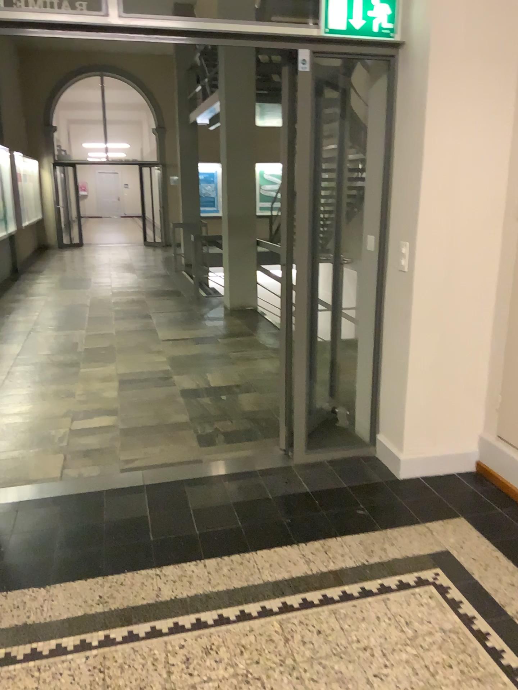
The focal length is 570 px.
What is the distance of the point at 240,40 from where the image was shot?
8.42 feet

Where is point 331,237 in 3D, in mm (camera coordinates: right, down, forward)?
(432, -587, 3357)

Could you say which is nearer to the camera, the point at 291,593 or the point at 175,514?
the point at 291,593

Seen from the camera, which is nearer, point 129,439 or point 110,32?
point 110,32

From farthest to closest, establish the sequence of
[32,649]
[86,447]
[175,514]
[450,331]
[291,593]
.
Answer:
[86,447]
[450,331]
[175,514]
[291,593]
[32,649]

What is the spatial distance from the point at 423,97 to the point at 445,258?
2.44 feet

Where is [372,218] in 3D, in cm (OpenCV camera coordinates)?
(65, -67, 324)

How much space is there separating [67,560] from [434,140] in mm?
2425

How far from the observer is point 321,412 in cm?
369

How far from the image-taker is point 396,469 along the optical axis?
3.06 metres

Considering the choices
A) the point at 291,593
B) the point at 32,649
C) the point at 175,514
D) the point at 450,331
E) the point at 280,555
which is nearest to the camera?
the point at 32,649

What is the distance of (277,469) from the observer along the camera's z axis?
3.11 m

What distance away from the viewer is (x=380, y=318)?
3279 millimetres

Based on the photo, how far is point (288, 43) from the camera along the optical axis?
102 inches

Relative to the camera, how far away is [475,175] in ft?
8.85

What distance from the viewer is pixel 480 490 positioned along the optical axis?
287cm

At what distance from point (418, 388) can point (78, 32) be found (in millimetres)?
2277

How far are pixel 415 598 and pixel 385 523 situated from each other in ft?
1.62

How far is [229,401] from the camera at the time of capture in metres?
4.11

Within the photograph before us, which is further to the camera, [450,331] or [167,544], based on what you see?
[450,331]

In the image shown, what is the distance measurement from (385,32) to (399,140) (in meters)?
0.48

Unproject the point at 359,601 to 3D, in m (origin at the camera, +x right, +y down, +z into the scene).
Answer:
(0.37, 0.98, 2.12)

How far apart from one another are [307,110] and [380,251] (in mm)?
858
